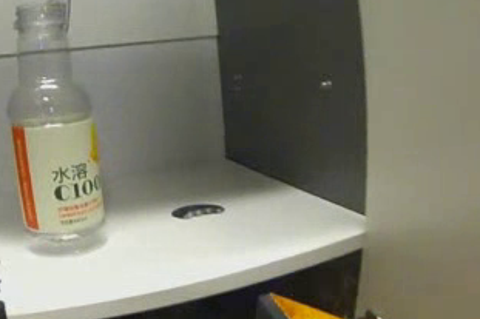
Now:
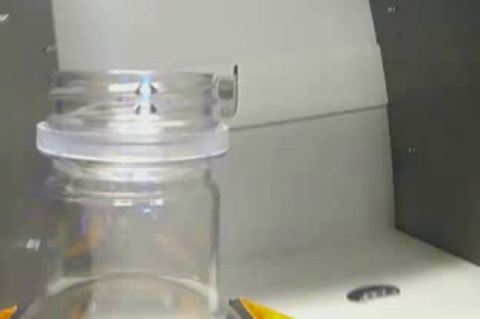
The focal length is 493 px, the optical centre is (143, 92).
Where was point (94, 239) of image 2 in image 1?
moved
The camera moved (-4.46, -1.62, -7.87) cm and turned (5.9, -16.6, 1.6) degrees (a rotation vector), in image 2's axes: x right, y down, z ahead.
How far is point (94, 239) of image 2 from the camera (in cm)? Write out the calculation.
Match in image 1: it moved, so can't triangulate
Depth by eye ≈ 9.7 cm
